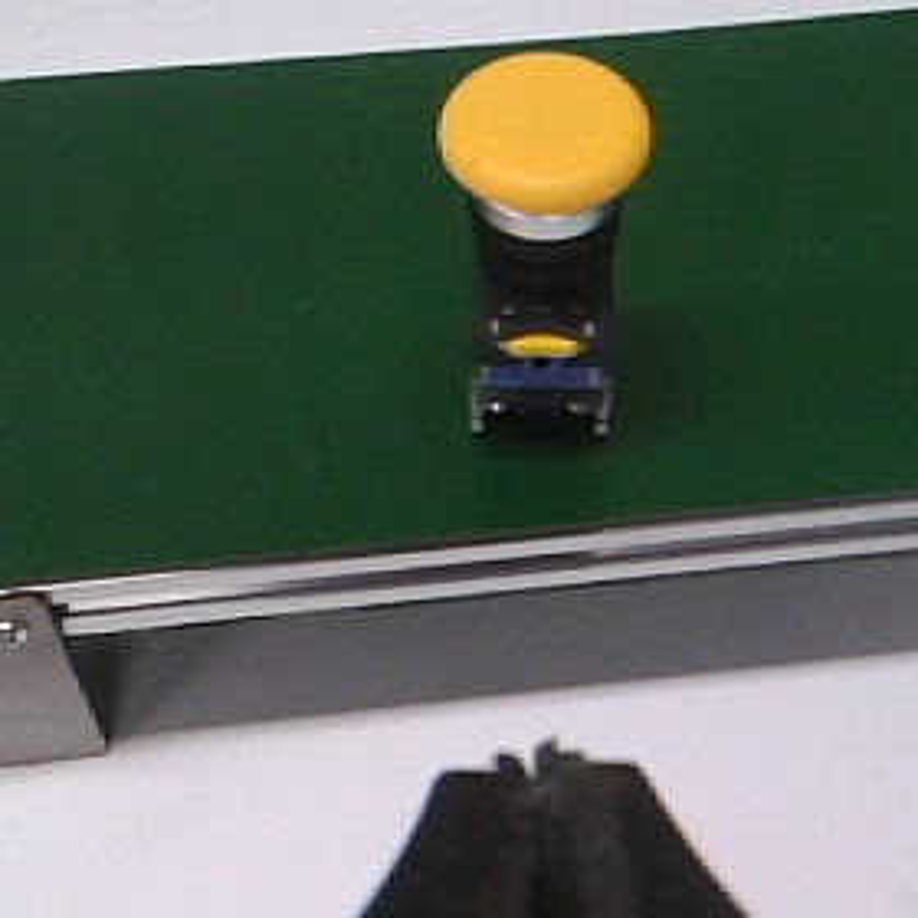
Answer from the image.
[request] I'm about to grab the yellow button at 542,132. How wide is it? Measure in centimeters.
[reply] Best guess: 3.9 cm.
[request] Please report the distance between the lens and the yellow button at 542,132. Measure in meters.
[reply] 0.297 m, roughly.
